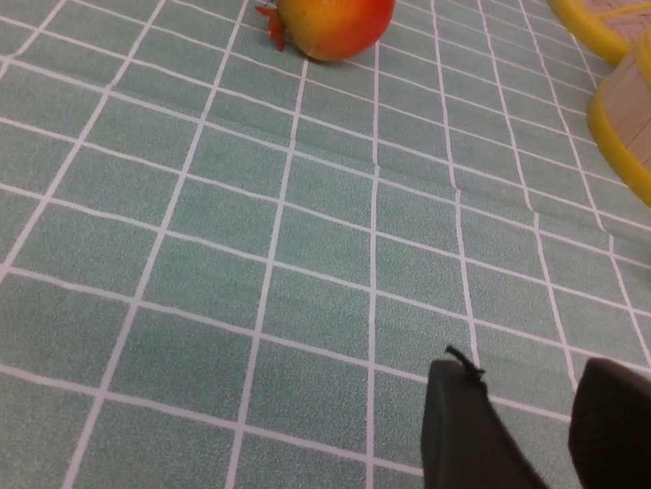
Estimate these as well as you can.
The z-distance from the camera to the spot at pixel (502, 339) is 29.0 cm.
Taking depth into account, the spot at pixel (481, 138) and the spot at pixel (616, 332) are 15.2 cm apart.
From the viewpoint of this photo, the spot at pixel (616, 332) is 32.2 cm away.
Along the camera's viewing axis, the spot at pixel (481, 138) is 41.2 cm out.
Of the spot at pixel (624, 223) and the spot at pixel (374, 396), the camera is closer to the spot at pixel (374, 396).
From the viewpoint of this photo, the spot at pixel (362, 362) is 25.1 cm away.
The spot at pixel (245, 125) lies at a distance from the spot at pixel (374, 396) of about 16.5 cm.
